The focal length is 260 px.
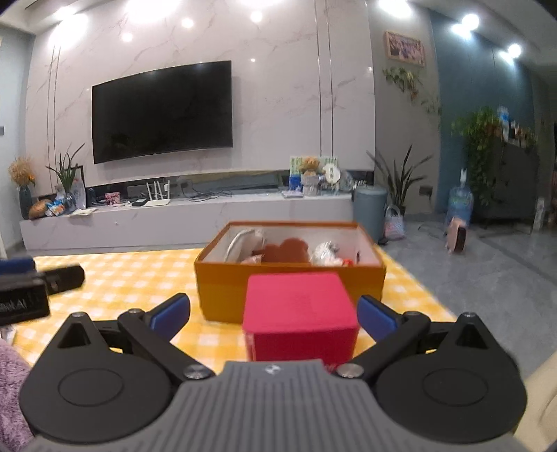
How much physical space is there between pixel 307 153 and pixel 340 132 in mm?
320

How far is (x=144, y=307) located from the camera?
1.425 ft

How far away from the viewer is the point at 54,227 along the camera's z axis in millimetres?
1658

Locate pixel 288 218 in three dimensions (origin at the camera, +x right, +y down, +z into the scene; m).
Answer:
(0.097, -0.117, 1.845)

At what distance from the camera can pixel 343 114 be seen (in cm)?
184.9

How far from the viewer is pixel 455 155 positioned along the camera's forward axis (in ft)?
6.542

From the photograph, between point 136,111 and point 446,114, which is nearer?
point 136,111

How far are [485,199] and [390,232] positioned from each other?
1232 mm

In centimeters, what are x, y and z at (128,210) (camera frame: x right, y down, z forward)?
(-107.3, -17.8, 170.4)

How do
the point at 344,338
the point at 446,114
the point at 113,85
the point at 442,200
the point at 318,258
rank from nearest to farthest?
1. the point at 344,338
2. the point at 318,258
3. the point at 113,85
4. the point at 446,114
5. the point at 442,200

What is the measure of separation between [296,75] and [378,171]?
103.3 cm

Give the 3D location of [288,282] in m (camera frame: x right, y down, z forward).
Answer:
(0.016, 0.057, 0.315)

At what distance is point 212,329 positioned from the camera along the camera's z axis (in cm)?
38.9

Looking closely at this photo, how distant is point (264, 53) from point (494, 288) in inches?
87.04

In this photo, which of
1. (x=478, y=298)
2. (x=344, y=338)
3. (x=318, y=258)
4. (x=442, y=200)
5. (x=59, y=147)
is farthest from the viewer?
(x=442, y=200)

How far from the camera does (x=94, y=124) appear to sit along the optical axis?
61.82 inches

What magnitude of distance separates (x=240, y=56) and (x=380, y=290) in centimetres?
195.9

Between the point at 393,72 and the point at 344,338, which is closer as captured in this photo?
the point at 344,338

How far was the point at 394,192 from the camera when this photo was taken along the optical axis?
6.315ft

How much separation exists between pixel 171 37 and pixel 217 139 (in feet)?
3.279

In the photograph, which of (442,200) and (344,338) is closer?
(344,338)

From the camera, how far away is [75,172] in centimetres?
170.7

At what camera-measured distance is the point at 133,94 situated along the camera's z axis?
1540mm
